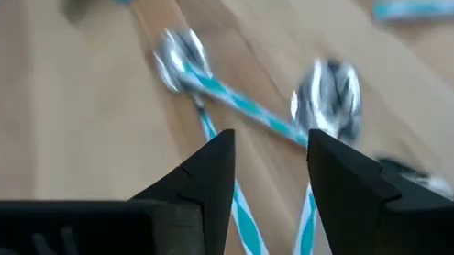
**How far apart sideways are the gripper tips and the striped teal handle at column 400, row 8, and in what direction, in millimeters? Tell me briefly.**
Around 106 mm to the right.

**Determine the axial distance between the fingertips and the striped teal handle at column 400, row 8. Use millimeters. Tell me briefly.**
It's 134 mm.

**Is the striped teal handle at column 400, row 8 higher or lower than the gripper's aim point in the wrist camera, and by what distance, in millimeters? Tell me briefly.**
It's 35 mm up.

